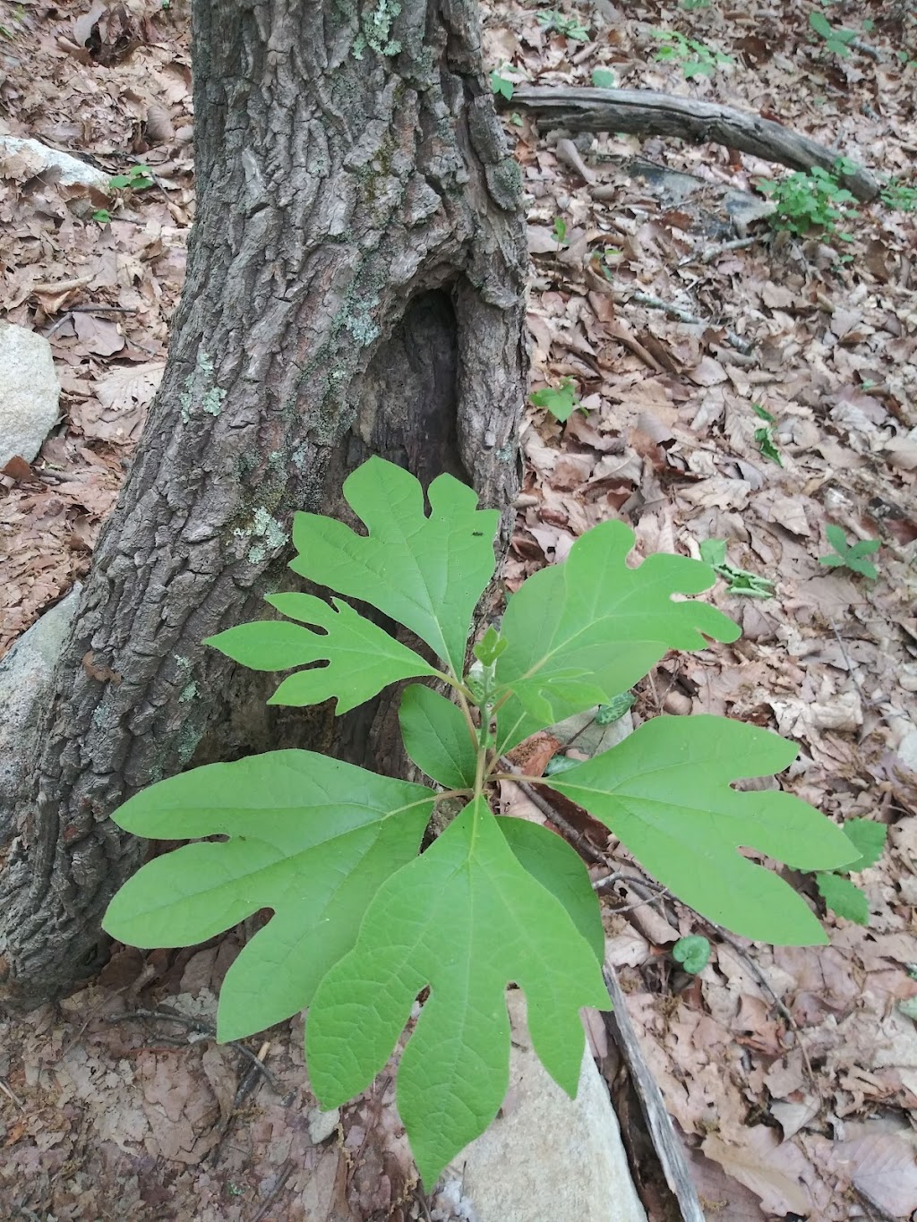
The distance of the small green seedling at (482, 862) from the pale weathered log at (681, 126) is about 1600 mm.
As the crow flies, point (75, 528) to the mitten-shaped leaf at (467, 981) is 647 mm.
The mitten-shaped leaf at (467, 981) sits 421 mm from the camera.
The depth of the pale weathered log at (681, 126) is 1626 mm.
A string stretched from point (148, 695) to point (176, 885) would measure 153 mm.
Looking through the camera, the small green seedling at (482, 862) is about 454 mm away.
